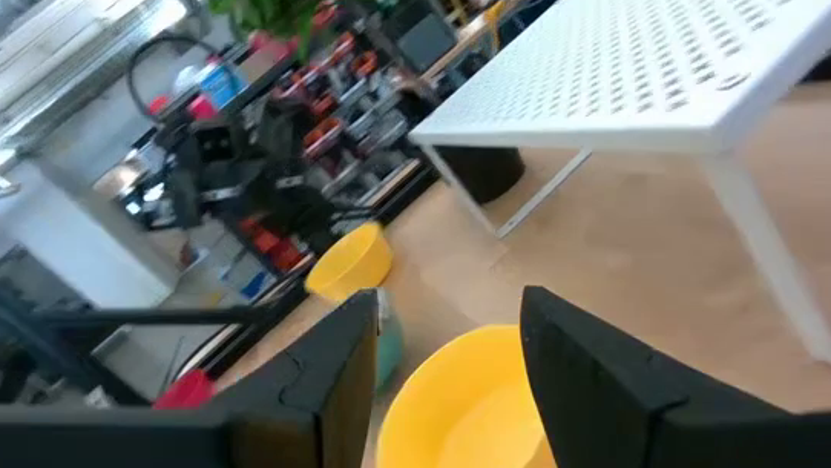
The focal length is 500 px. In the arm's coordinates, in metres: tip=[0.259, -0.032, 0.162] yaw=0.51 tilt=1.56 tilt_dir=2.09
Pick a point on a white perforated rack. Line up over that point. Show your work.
White perforated rack: pixel (656, 63)
Where the gripper would land: below the image
Offset right in the image ~ 0.109 m
Offset up in the image ~ 0.142 m
Image right, in the arm's axes = (cos(yaw), sin(yaw)) = (cos(0.51), sin(0.51)) = (0.873, 0.488)
Image up, in the arm's axes = (-sin(yaw), cos(yaw)) = (-0.488, 0.873)
Move = offset right * image right + offset up * image up = 0.109 * (0.873, 0.488) + 0.142 * (-0.488, 0.873) = (0.026, 0.177) m
New position = tip + move = (0.259, -0.032) + (0.026, 0.177) = (0.285, 0.145) m
Distance to move = sqrt(0.026**2 + 0.177**2) = 0.179 m
Lined up before the move (within 0.02 m)? 0.179 >= 0.02, so no
